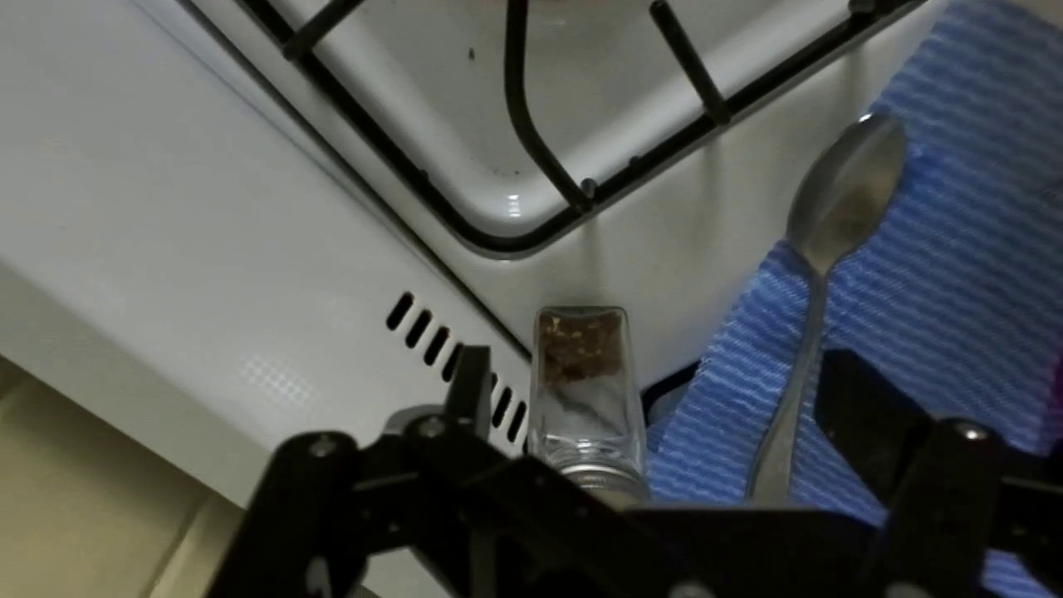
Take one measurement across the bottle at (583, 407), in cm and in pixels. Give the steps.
Real size ≈ 4.2 cm
Edge pixels: (531, 410), (641, 404)
Size in pixels = √((641 - 531)² + (410 - 404)²) = 110 px
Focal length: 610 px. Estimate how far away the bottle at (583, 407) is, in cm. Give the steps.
Distance from the camera = focal length × real size / size in pixels = 610 × 4.2 / 110 = 23.3 cm
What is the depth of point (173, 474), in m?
0.258
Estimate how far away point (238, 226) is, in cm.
20.4
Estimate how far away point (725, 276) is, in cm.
27.0
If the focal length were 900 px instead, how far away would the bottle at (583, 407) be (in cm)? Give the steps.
Distance from the camera = focal length × real size / size in pixels = 900 × 4.2 / 110 = 34.4 cm
